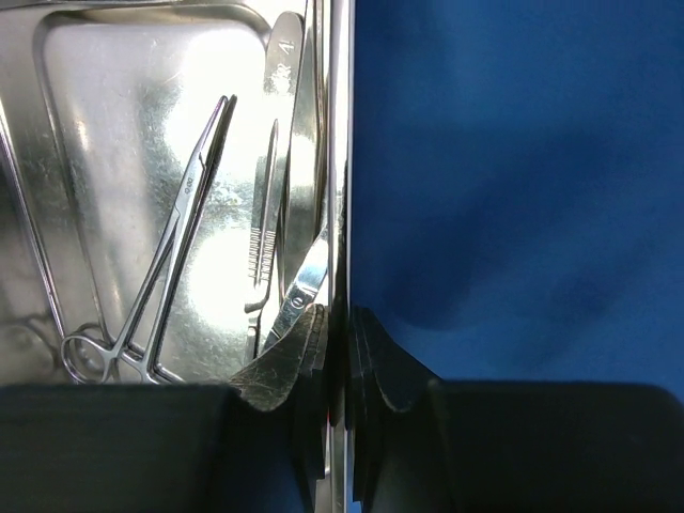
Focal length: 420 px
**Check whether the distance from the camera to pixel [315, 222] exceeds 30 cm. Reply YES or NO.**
NO

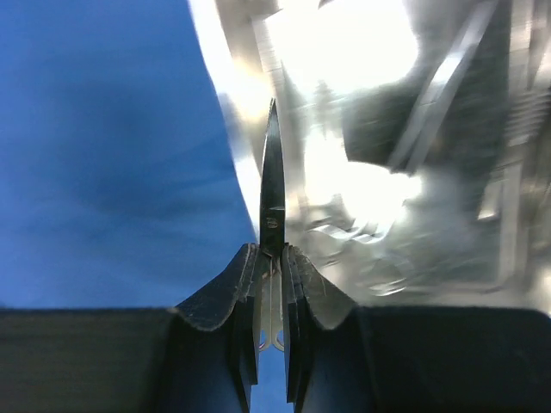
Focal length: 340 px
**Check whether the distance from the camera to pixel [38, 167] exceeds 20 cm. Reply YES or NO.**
YES

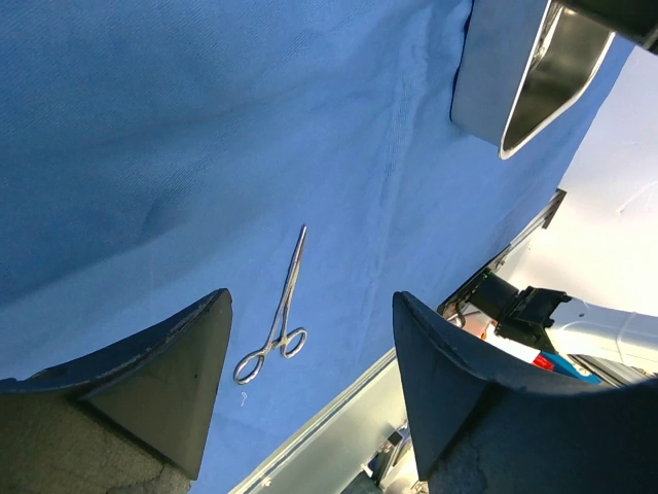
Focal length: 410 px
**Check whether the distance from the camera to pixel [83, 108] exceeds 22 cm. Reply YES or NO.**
NO

